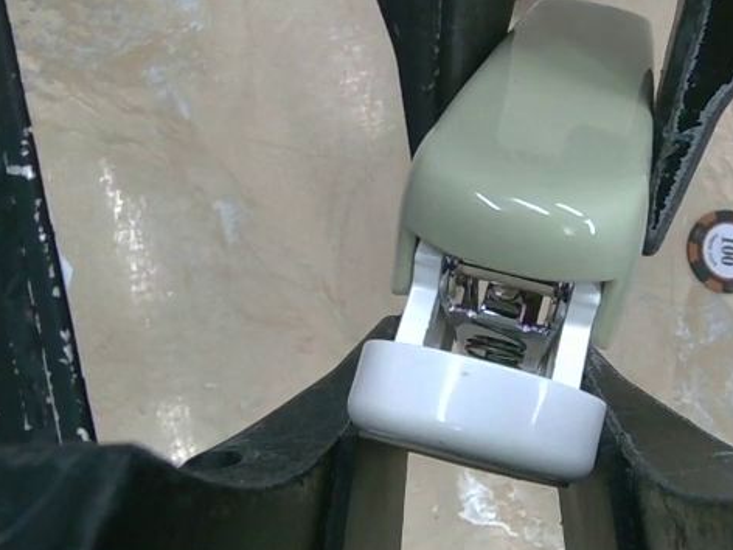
What is the distance between the camera and point [578, 107], in millimeters? Answer in JSON.
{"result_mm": 90}
What is the distance between the camera and point [151, 28], in millimeters? Answer in JSON.
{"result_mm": 312}
What is the distance between the camera and point [687, 378], in millimeters? Answer in JSON.
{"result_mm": 288}
What is the distance between the camera and point [444, 59], in millimeters? Answer in JSON.
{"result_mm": 99}
What is the distance between the camera and point [361, 80], in millimeters? Answer in JSON.
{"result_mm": 307}
